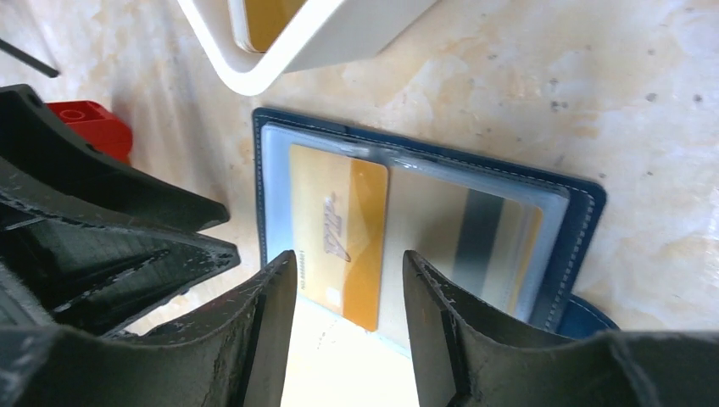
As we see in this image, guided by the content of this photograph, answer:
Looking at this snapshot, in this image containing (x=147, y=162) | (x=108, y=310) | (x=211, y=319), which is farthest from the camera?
(x=147, y=162)

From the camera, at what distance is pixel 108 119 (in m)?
0.258

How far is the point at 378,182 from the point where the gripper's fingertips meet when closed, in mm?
34

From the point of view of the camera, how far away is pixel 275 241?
21.0 centimetres

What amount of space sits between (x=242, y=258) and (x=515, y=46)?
0.657ft

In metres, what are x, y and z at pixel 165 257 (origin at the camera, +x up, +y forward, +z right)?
(-0.025, 0.176, -0.094)

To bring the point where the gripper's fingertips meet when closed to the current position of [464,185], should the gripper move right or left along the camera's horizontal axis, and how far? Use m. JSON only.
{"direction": "right", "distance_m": 0.045}

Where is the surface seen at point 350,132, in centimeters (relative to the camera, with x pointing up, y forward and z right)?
(3.3, 16.6, -0.4)

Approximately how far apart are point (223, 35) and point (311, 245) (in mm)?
118

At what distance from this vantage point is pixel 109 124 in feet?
0.849

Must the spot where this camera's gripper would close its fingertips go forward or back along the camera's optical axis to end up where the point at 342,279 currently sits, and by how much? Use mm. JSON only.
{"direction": "forward", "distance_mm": 47}

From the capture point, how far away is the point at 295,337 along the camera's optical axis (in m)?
0.239

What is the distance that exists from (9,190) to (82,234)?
3.0cm

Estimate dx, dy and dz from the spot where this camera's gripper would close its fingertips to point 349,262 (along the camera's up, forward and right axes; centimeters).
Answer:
(-0.9, 4.1, -0.1)

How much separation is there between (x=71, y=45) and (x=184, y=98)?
0.147m

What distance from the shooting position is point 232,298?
9.3cm

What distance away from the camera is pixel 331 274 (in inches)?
7.87

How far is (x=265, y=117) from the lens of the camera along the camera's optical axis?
0.628 ft

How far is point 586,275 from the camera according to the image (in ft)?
0.423

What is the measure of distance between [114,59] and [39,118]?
0.356 feet

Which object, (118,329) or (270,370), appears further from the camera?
(118,329)

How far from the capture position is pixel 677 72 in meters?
0.100

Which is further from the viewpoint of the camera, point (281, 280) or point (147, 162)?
point (147, 162)

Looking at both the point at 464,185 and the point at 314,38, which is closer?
the point at 314,38

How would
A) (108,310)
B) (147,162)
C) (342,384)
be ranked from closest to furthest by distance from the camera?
(108,310)
(342,384)
(147,162)

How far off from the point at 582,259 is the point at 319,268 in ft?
0.416

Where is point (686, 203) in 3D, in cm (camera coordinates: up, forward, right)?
(0.1, 10.8, 9.7)
